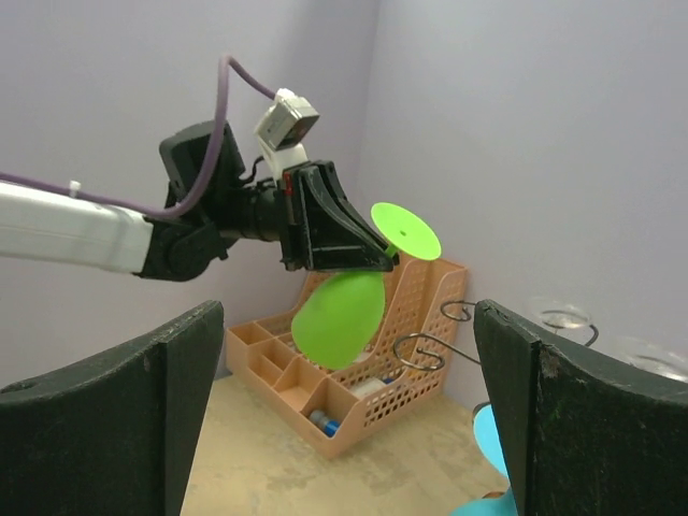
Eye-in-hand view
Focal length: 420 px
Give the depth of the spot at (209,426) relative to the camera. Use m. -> 0.710 meters
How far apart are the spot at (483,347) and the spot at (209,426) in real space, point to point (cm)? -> 68.3 centimeters
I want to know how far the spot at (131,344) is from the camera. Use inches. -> 4.0 inches
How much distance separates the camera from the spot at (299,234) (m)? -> 0.402 meters
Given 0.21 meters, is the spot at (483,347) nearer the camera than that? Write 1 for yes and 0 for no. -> 1
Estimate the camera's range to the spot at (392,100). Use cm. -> 88.3 centimeters
